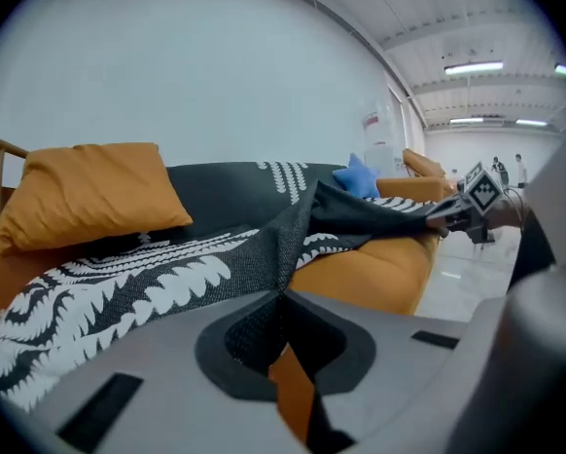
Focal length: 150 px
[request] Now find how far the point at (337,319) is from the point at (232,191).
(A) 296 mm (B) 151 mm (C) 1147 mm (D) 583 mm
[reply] D
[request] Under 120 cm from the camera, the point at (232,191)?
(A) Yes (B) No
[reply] A
